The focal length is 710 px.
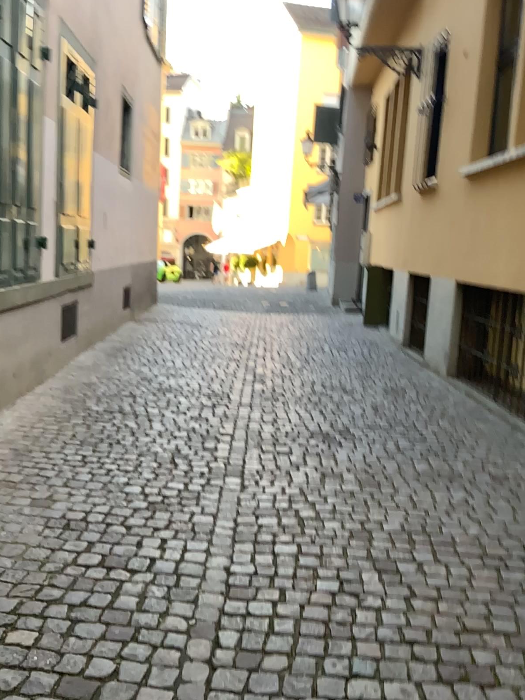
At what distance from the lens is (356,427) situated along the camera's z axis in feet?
16.2

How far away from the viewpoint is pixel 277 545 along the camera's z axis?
3.13m

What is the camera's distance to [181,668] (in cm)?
220

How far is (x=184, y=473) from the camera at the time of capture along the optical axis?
156 inches

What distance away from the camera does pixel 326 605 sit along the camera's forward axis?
2.63 m

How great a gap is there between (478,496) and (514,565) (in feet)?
2.91

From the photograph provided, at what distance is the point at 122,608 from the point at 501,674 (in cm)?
128

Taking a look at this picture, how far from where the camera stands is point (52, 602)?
2.50 m

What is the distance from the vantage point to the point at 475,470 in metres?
4.42

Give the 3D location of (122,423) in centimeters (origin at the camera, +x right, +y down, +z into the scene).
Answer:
(-93, 49, 470)

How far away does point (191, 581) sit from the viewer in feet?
9.02

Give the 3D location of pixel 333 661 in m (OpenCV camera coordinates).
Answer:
(0.23, 0.99, 2.27)

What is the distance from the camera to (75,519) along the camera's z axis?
3.22 metres

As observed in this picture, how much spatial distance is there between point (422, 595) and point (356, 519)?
2.50 ft

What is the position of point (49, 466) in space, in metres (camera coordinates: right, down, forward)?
(-1.16, 0.64, 3.86)
